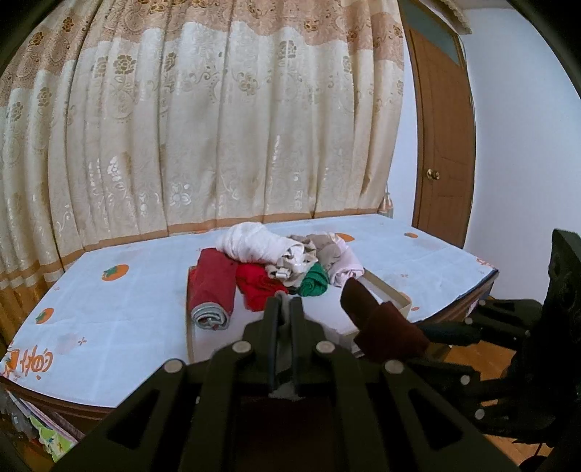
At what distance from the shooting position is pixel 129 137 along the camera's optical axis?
0.47 meters

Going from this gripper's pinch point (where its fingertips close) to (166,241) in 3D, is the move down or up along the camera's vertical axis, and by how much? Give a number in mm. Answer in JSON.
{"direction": "up", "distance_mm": 56}

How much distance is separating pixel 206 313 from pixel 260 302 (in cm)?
8.3

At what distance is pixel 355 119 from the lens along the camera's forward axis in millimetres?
673

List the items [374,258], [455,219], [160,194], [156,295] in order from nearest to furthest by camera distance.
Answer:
[156,295]
[374,258]
[160,194]
[455,219]

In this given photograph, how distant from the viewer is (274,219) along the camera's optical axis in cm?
75.8

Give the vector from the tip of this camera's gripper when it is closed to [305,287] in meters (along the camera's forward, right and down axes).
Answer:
(0.223, 0.035, 0.028)

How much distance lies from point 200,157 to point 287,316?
618 mm

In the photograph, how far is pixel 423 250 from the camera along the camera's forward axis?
0.53 m

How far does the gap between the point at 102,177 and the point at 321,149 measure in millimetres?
723

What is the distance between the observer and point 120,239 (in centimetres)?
58.2

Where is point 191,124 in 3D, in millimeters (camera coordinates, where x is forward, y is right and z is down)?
(531, -267, -358)

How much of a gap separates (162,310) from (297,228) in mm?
488

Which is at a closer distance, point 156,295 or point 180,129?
point 156,295

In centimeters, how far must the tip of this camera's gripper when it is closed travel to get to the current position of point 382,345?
7.6

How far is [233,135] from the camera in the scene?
589 mm

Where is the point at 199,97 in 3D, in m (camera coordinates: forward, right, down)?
(0.506, -0.247, -0.442)

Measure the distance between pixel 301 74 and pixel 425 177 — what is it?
871 millimetres

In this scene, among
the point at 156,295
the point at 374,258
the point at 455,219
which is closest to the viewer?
the point at 156,295

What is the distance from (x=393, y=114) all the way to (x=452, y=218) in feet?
3.23

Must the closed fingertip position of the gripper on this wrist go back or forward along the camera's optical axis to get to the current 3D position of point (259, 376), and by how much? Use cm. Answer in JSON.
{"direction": "back", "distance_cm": 6.2}

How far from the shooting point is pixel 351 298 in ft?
0.54

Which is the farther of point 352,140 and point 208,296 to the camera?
point 352,140

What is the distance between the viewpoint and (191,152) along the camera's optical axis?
568mm

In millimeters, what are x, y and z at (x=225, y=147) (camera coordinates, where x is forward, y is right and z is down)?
(593, -174, -296)

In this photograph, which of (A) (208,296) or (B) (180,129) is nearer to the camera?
(A) (208,296)

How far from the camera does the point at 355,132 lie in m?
0.69
